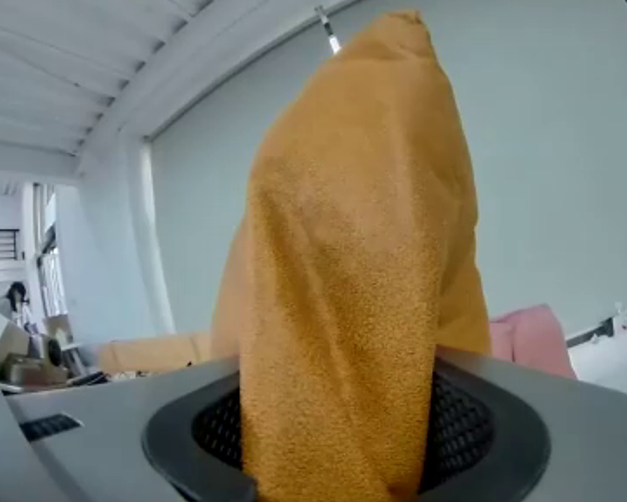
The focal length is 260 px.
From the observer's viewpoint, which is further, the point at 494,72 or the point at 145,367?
the point at 145,367

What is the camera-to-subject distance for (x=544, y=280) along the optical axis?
852mm

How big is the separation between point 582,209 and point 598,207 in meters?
0.080

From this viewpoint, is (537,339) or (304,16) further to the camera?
(304,16)

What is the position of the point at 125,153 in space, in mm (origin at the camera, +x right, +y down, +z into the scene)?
(-1447, -683, 1738)

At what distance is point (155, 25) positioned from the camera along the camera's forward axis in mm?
1207

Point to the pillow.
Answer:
(341,341)

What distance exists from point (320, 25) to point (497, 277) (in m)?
1.608

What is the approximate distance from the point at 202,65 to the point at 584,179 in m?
2.153

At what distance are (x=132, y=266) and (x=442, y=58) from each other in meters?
2.240

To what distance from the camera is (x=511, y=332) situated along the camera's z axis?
2.043ft

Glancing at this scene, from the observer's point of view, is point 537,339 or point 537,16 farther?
point 537,16

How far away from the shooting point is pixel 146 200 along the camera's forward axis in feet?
5.991

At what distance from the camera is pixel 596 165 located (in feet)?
2.258

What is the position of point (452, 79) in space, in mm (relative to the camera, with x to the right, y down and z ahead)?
(611, -768, 917)

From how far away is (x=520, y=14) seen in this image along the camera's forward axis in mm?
707

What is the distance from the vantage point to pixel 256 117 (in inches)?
54.70

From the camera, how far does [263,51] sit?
133.0 cm
